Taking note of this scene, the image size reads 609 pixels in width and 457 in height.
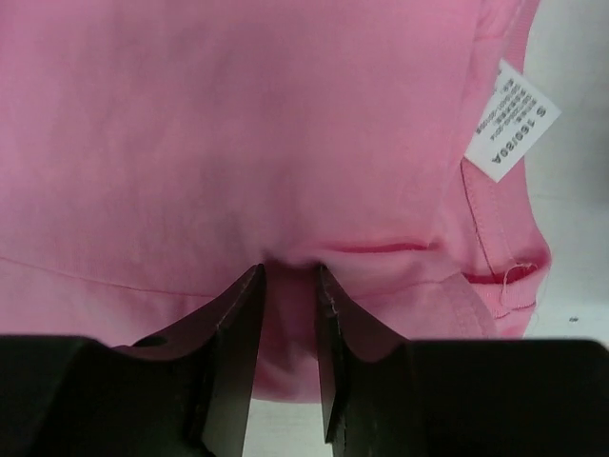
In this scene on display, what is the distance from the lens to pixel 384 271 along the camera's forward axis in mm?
143

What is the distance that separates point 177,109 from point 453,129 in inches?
3.77

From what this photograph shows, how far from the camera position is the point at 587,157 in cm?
14.2

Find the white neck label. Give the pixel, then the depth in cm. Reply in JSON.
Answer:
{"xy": [511, 119], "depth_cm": 13.2}

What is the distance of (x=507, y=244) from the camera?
0.475ft

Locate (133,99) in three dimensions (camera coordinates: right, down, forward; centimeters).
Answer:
(-5.7, -4.5, 12.4)

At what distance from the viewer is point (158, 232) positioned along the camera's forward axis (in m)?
0.140

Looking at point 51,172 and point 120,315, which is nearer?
point 51,172

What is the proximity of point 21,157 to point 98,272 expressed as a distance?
0.048 meters

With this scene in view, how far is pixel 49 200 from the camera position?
0.132m

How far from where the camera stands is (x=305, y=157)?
131 mm

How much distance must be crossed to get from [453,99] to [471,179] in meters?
0.030

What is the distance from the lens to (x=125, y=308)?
149 mm

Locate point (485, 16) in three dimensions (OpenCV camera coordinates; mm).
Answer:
(58, -70, 118)

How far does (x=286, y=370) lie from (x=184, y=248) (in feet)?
0.220

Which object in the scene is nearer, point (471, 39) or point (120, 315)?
point (471, 39)

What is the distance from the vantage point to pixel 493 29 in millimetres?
120
